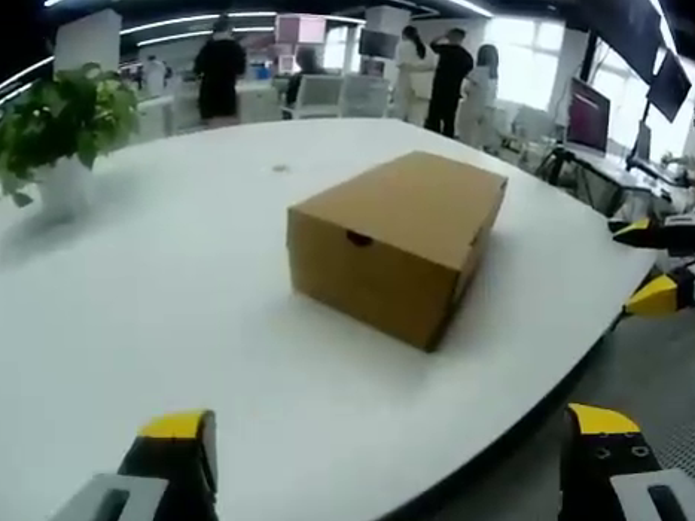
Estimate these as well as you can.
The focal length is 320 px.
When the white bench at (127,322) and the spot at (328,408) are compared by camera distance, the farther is the white bench at (127,322).
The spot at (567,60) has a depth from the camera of 10.5ft.
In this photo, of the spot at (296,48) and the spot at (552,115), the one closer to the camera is the spot at (296,48).
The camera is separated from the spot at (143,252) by 1.2ft.
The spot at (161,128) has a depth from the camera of 8.1ft.
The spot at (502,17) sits 12.5ft from the camera.
